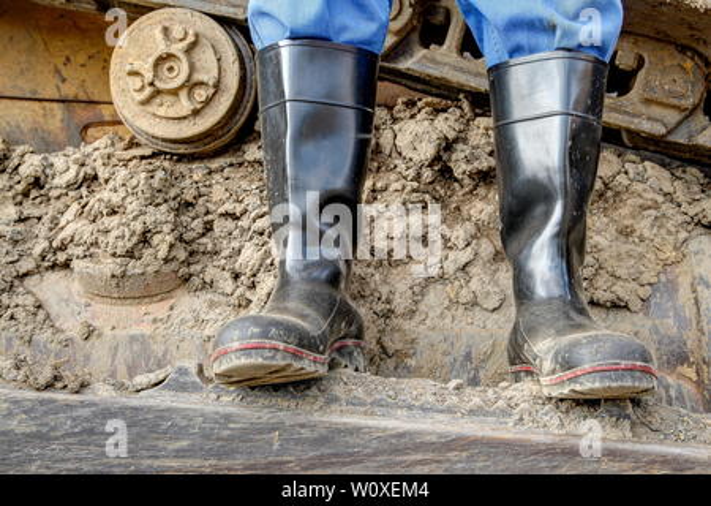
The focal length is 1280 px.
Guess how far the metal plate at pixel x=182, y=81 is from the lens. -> 172.1 centimetres
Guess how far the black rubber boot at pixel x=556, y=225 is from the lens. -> 146.4 centimetres
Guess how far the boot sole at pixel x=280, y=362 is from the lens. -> 132.7 centimetres
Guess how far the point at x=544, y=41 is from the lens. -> 147.2 centimetres
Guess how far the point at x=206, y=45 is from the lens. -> 173.9 centimetres
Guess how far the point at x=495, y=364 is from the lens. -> 171.2 centimetres
